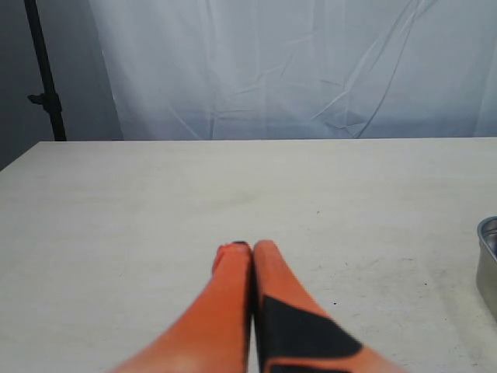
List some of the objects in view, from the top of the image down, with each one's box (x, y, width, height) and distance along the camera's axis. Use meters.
- black metal pole: [24, 0, 43, 141]; 0.722 m
- translucent plastic sheet: [90, 0, 407, 139]; 0.701 m
- silver metal container: [477, 217, 20, 103]; 0.351 m

